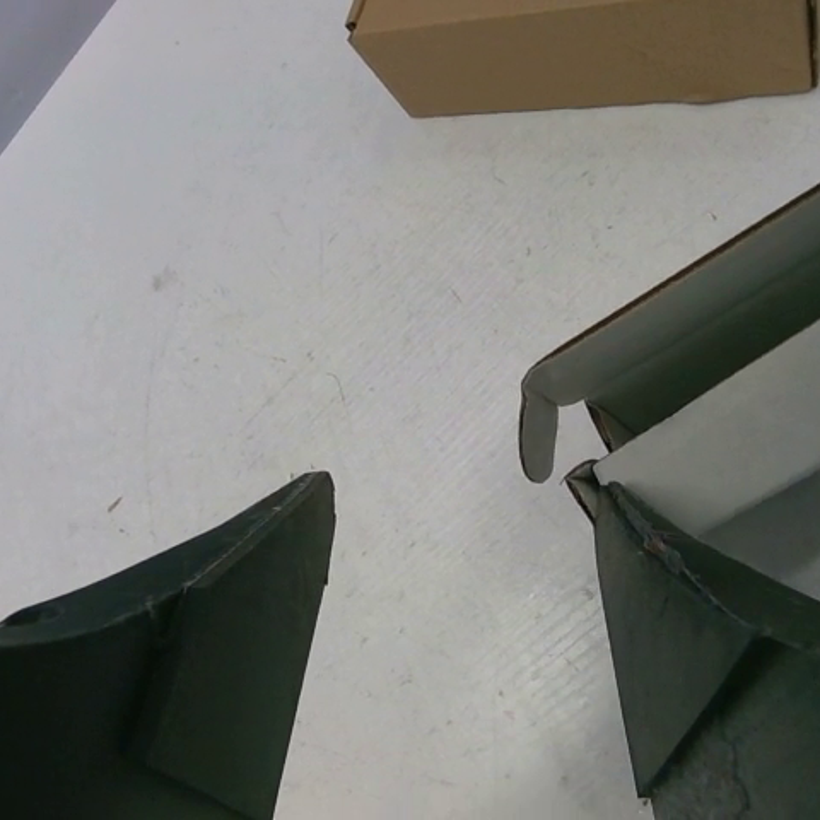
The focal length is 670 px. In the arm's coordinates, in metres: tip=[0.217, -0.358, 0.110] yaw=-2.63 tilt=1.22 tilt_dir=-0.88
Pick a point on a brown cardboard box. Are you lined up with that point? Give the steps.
Brown cardboard box: at (445, 55)
Going straight down, the gripper lands at: (595, 541)
Gap right in the image ≈ -0.043 m
Gap up in the image ≈ 0.191 m
Image right, in the arm's axes = (cos(yaw), sin(yaw)) = (cos(-2.63), sin(-2.63)) = (-0.872, -0.490)
Image up, in the arm's axes = (-sin(yaw), cos(yaw)) = (0.490, -0.872)
Move = gap right × image right + gap up × image up = -0.043 × (-0.872, -0.490) + 0.191 × (0.490, -0.872) = (0.131, -0.145) m
New position = tip + move = (0.217, -0.358) + (0.131, -0.145) = (0.348, -0.503) m
Distance to move = √(0.131² + (-0.145)²) = 0.195 m
Lined up (within 0.02 m)? 0.195 ≥ 0.02, so no
